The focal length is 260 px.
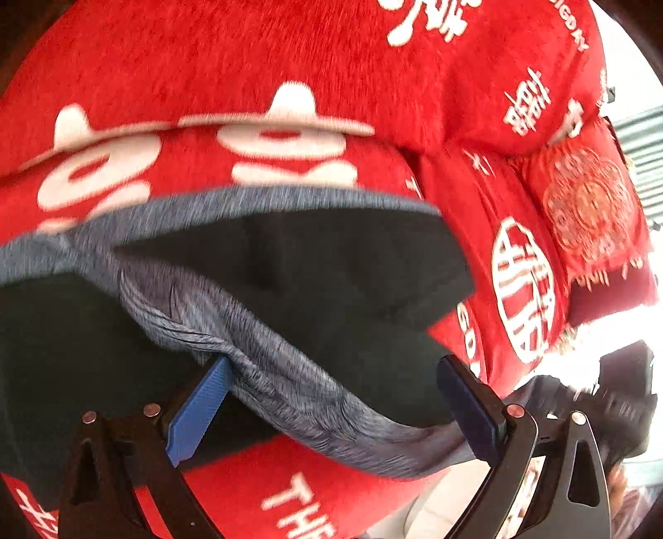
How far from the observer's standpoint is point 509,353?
1.045 feet

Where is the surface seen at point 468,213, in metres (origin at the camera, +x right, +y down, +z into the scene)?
(0.205, -0.104, 0.340)

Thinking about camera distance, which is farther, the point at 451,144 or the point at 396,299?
the point at 451,144

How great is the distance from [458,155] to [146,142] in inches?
17.94

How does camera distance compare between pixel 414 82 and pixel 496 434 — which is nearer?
pixel 496 434

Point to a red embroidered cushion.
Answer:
[589,203]

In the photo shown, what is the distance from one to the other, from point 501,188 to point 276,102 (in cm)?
46.0

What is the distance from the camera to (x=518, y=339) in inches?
13.11

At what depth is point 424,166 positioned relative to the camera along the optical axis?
13.10 inches

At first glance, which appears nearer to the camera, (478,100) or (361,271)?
(361,271)

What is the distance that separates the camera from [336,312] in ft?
0.60

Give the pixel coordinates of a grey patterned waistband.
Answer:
[265, 365]

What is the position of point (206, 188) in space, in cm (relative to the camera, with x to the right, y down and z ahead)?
(-10.1, -7.5, 17.8)

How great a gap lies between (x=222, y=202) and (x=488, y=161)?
520mm

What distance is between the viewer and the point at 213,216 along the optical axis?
16.1 centimetres

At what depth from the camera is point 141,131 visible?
5.44 inches

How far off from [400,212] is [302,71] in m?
0.17

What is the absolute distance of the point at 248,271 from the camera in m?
0.16

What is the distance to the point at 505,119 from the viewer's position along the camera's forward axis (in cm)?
30.2

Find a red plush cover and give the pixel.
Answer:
(249, 62)
